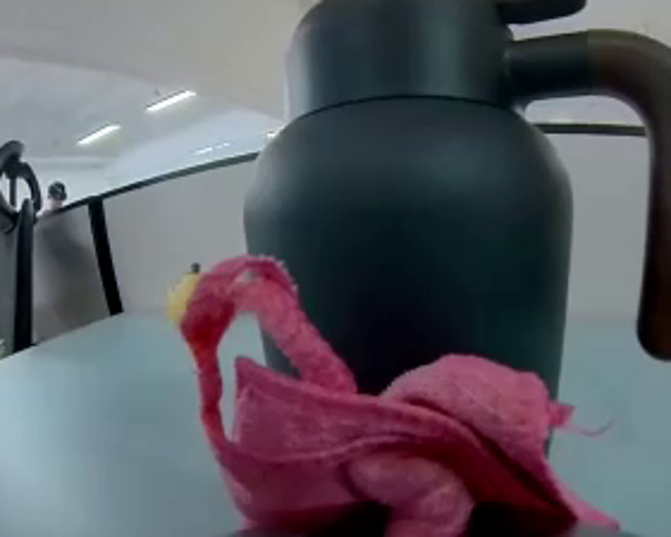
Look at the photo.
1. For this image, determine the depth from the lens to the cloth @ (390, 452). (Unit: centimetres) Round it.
about 9 centimetres
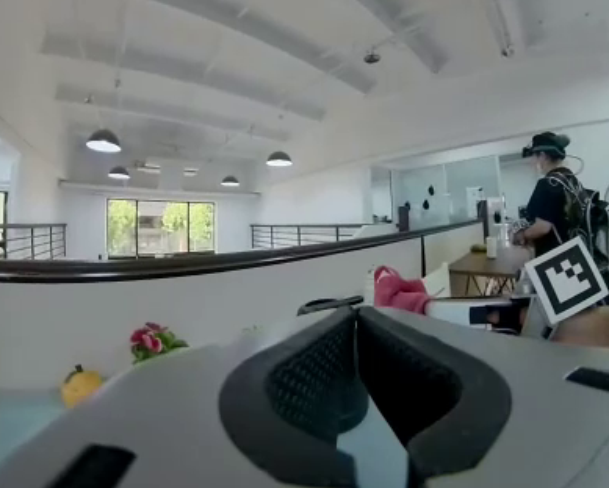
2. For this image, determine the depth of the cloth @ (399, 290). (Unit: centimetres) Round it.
about 29 centimetres
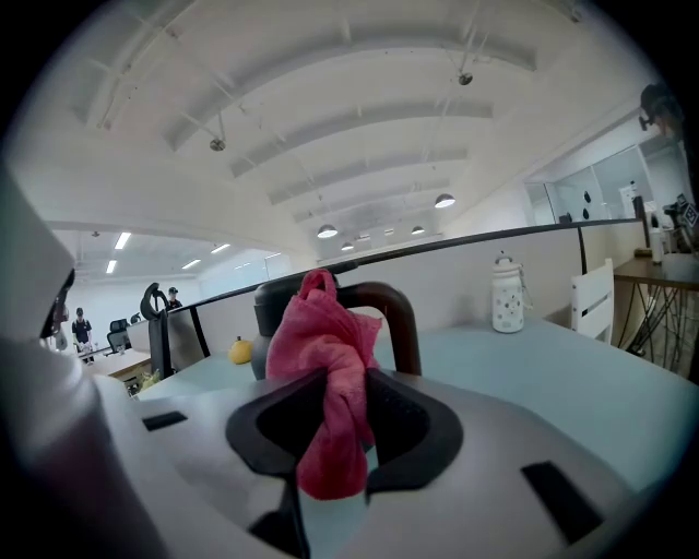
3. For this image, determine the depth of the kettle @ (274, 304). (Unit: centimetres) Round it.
about 15 centimetres
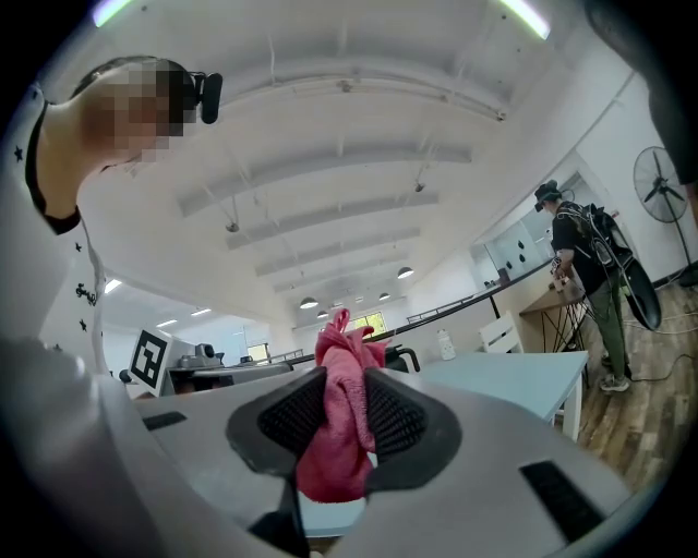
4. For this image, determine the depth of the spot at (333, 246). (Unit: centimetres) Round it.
about 480 centimetres
